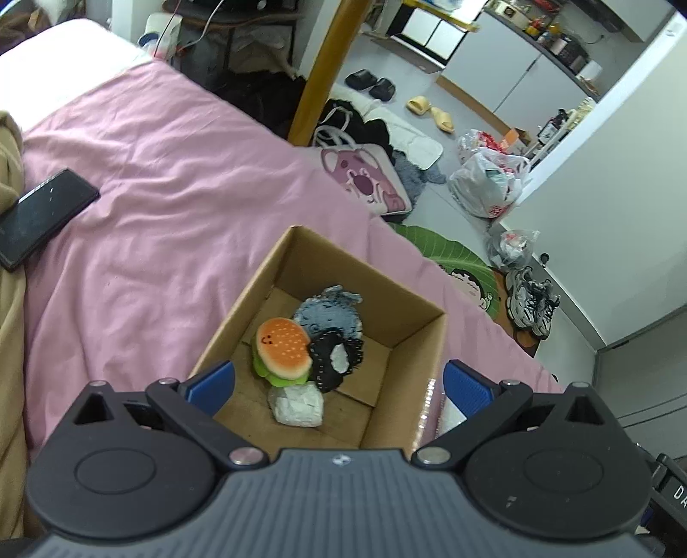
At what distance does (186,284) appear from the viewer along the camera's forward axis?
272mm

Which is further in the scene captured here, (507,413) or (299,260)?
(299,260)

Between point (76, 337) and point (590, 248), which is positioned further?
point (590, 248)

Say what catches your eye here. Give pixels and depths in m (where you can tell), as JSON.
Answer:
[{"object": "black toy", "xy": [337, 359], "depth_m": 0.255}, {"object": "pink bed sheet", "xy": [150, 193], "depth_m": 0.293}, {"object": "burger toy", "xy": [284, 348], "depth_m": 0.236}, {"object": "cardboard box", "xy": [262, 283]}, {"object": "blue toy", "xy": [331, 311], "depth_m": 0.273}]

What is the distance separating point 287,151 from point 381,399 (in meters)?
0.305

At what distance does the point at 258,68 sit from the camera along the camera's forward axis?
99.4 centimetres

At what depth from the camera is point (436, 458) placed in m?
0.059

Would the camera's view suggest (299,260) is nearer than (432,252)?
Yes

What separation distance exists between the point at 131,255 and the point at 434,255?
915 mm

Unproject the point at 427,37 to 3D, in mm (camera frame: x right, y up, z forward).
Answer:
(719, 2026, 1952)

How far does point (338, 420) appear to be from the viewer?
0.260 metres

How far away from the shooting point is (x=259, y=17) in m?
0.675

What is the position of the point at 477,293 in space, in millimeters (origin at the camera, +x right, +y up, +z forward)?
(465, -27, 1010)

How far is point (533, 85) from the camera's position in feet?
4.751

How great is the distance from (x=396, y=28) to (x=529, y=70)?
4.044ft

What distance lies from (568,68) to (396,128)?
4.792 ft

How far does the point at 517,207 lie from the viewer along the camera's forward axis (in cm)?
106.9

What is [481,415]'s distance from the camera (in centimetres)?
7.4
